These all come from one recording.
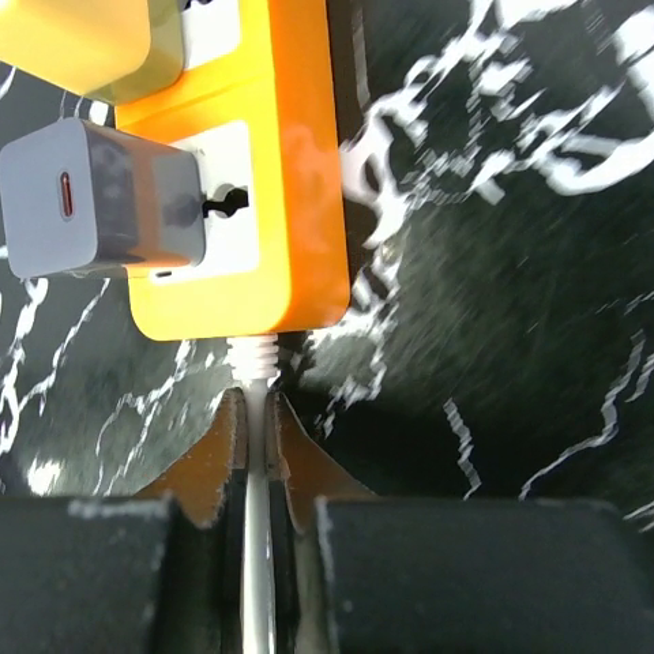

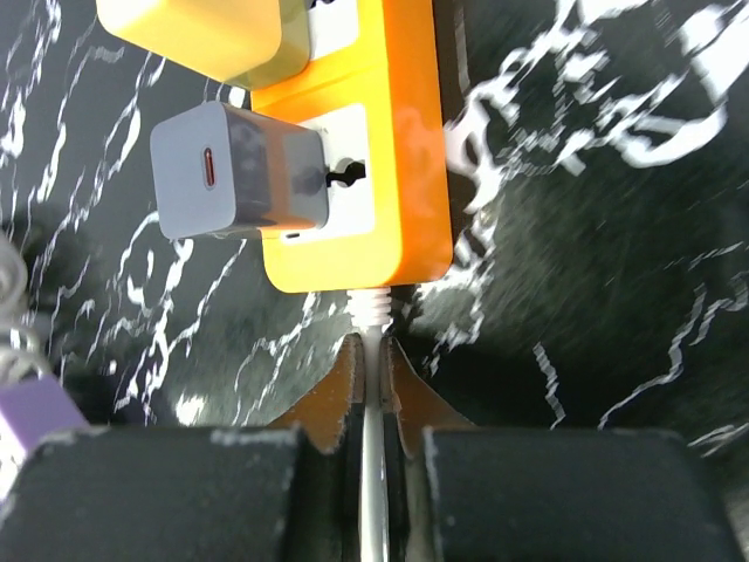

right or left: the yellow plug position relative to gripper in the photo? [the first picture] left
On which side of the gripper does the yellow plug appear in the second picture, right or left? left
